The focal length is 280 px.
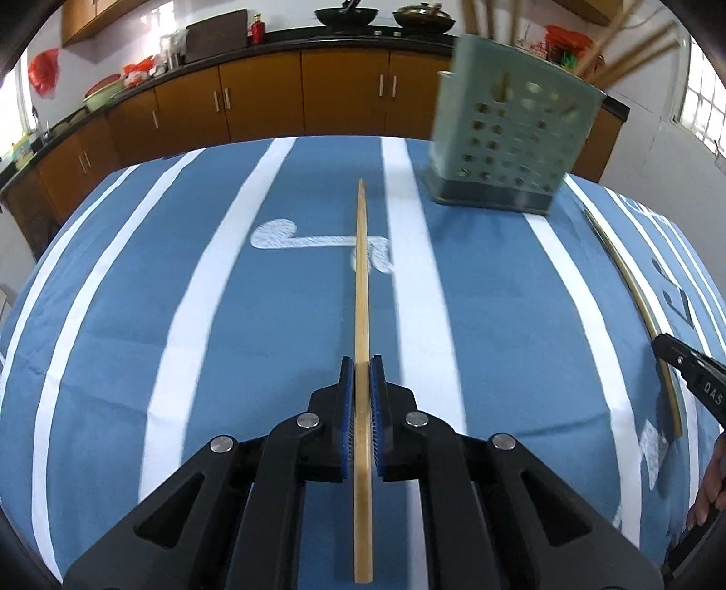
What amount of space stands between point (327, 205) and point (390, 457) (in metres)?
0.19

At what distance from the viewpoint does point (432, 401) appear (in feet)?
0.40

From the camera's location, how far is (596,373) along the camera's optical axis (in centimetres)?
12.8

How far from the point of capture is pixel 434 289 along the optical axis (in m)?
0.17

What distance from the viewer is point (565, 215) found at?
237mm

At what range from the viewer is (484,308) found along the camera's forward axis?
6.21 inches

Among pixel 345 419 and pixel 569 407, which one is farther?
pixel 569 407

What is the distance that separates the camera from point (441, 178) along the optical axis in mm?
210

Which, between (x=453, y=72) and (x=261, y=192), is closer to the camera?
(x=453, y=72)

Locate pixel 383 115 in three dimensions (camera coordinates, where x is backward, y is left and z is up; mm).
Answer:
(-1122, -99, 845)

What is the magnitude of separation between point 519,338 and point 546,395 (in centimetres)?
3.8

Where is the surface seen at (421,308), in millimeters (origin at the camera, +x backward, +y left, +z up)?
(-156, -34, -8)

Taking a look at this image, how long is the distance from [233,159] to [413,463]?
0.33 metres

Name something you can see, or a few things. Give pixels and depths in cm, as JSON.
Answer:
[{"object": "holder", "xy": [507, 145], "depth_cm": 17.6}, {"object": "chopstick", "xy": [361, 291], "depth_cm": 15.4}]

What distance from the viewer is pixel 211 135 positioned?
1.09 m

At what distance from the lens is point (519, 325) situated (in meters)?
0.15

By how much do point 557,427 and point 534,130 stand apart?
0.21 meters
